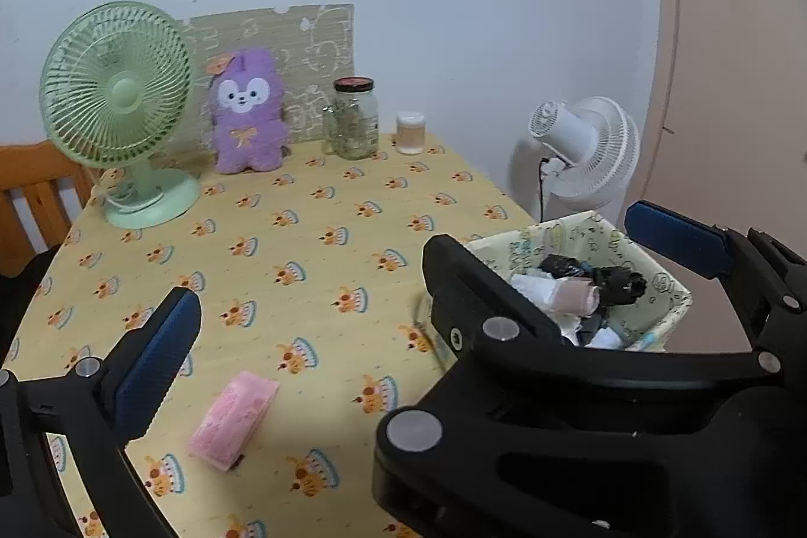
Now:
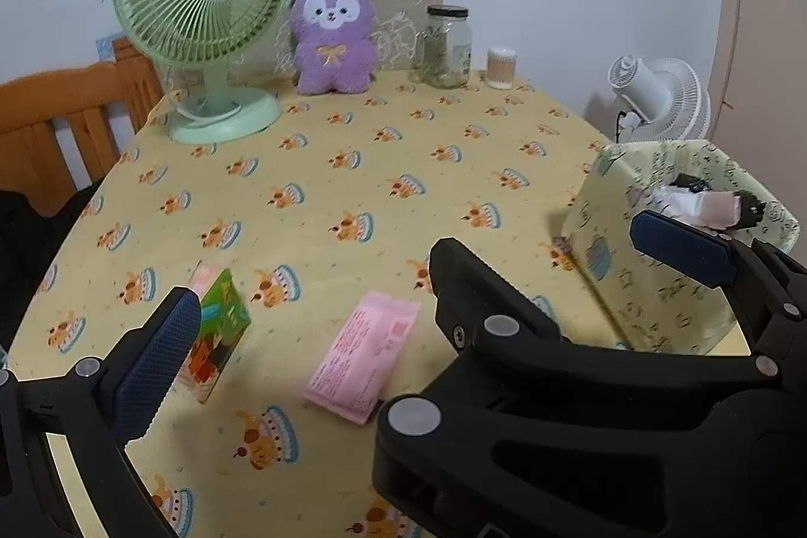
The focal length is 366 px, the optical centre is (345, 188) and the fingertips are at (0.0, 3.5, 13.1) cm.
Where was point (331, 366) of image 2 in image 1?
[206, 428]
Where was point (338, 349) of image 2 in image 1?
[212, 416]
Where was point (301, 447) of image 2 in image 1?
[186, 483]
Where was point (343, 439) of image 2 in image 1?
[214, 480]
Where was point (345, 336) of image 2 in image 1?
[217, 407]
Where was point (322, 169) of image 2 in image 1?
[223, 257]
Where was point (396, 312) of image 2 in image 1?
[258, 390]
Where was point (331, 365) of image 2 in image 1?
[206, 427]
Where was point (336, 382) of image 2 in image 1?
[208, 440]
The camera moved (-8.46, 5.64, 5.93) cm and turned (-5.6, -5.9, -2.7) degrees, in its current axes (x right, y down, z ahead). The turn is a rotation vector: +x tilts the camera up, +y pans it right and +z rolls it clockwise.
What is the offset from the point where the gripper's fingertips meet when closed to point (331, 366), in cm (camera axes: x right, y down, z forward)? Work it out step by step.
Match in image 1: (206, 428)
Lens distortion: too large to triangulate
Depth by eye ≈ 19.5 cm
Right of the camera ≈ -0.8 cm
Down from the camera ≈ 10.4 cm
From the fingertips = (right, down, depth) - fingertips = (-0.8, 10.4, 19.5) - (0.0, 3.5, 13.1) = (-0.8, 6.9, 6.4) cm
Would the fingertips close on that exact spot? no
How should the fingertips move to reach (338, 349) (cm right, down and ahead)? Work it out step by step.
Match in image 1: (212, 416)
Lens distortion: too large to triangulate
Depth by eye ≈ 20.4 cm
Right of the camera ≈ -0.4 cm
Down from the camera ≈ 9.7 cm
From the fingertips = (right, down, depth) - fingertips = (-0.4, 9.7, 20.4) - (0.0, 3.5, 13.1) = (-0.4, 6.2, 7.3) cm
Would the fingertips close on that exact spot? no
